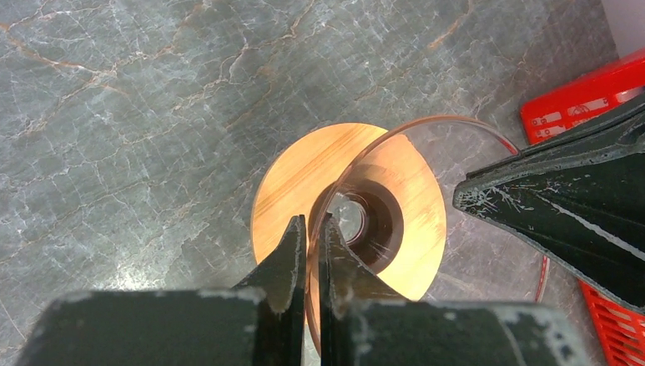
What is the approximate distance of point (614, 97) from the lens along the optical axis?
31.7cm

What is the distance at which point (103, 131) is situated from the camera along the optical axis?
29.3cm

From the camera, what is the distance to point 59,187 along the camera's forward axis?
0.28m

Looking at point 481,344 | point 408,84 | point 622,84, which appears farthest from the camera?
point 408,84

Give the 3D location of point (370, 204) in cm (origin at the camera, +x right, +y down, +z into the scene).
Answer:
(2.9, 1.3, 21.9)

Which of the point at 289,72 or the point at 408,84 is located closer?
the point at 289,72

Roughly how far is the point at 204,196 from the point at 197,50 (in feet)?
0.43

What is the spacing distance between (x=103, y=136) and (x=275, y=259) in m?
0.27

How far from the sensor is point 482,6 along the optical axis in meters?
0.42

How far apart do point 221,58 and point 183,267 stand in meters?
0.19

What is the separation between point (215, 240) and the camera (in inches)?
12.61

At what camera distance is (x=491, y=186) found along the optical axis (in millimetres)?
156

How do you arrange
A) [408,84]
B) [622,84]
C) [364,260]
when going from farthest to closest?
[408,84]
[622,84]
[364,260]

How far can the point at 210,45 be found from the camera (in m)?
0.32

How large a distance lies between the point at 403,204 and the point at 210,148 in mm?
186

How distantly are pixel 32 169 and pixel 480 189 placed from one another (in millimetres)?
320

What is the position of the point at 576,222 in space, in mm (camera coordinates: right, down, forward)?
(97, 15, 138)

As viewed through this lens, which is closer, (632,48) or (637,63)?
(637,63)

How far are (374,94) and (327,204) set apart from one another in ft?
0.70

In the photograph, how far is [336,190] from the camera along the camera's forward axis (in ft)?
0.65

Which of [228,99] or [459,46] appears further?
[459,46]

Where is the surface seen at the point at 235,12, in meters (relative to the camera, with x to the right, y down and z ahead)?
(-0.080, -0.158, 0.329)

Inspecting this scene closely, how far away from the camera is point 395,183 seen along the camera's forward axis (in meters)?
0.21
